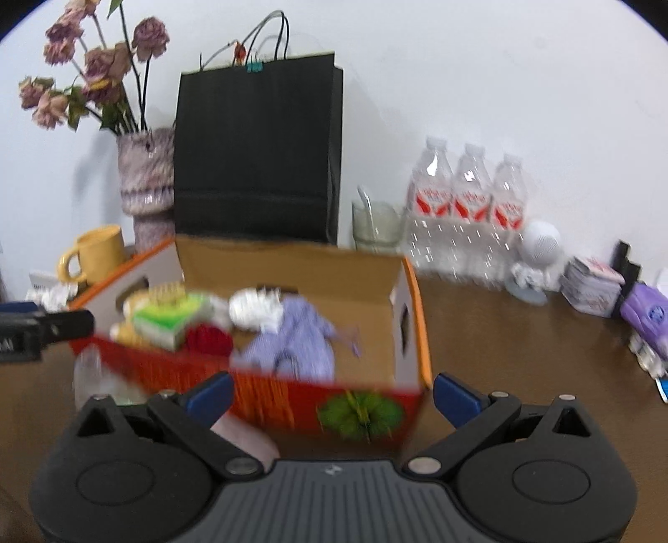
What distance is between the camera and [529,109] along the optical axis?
1.204 feet

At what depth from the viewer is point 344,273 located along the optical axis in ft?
1.304

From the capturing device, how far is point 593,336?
0.365m

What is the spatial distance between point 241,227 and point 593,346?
56.6 centimetres

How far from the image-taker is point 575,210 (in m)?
0.427

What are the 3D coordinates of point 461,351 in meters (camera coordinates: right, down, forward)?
(0.145, 0.058, 0.331)

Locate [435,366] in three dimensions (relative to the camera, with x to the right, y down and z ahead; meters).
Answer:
(0.105, 0.069, 0.308)

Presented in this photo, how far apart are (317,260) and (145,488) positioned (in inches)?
14.27

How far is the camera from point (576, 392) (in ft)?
0.871

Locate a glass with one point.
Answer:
(376, 226)

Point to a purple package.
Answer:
(647, 313)

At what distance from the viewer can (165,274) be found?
39.0 cm

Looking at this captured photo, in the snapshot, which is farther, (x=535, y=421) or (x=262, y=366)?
(x=262, y=366)

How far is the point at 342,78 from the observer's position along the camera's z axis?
39.3 cm

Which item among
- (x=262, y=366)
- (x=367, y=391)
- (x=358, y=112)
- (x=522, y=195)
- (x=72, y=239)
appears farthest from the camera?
(x=72, y=239)

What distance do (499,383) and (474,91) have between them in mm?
436

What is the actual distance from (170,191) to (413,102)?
43.1 cm

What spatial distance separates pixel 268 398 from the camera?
0.661 feet

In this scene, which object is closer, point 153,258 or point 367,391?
point 367,391
